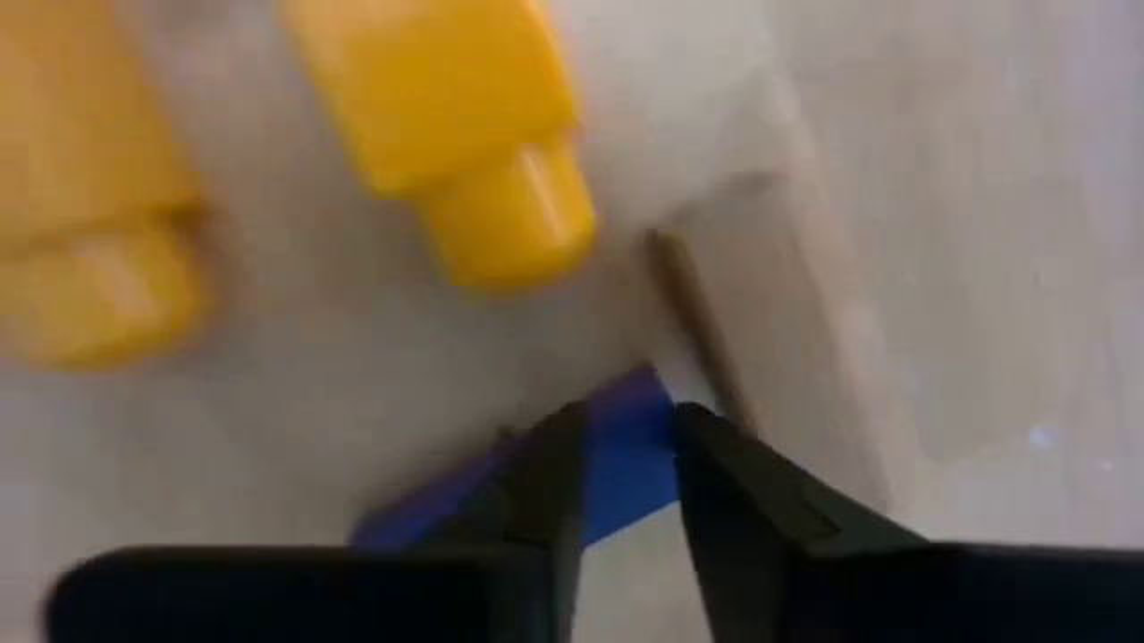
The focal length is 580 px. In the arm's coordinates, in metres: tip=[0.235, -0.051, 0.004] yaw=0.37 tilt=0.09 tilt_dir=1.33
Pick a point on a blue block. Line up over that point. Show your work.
Blue block: at (608, 468)
Where the gripper would land: (631, 422)
Gap right in the picture: about -0.004 m
Gap up in the picture: about -0.008 m
Picture right, in the arm's axes = (cos(yaw), sin(yaw)) = (cos(0.37), sin(0.37)) = (0.932, 0.362)
Picture up, in the arm's axes = (-sin(yaw), cos(yaw)) = (-0.362, 0.932)
Move = gap right * picture right + gap up * picture up = -0.004 * (0.932, 0.362) + (-0.008) * (-0.362, 0.932) = (-0.001, -0.009) m
New position = tip + move = (0.235, -0.051) + (-0.001, -0.009) = (0.234, -0.060) m
Distance to move = sqrt((-0.001)^2 + (-0.009)^2) = 0.009 m
Lined up before the move (within 0.02 m)? 0.009 < 0.02, so yes
